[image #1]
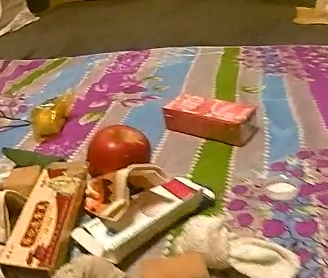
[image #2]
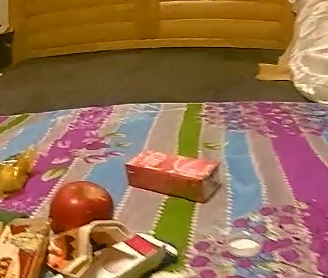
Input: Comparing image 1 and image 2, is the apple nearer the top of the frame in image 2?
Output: no
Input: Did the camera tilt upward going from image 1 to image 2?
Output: yes
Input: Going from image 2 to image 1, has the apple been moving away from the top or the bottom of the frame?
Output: the bottom
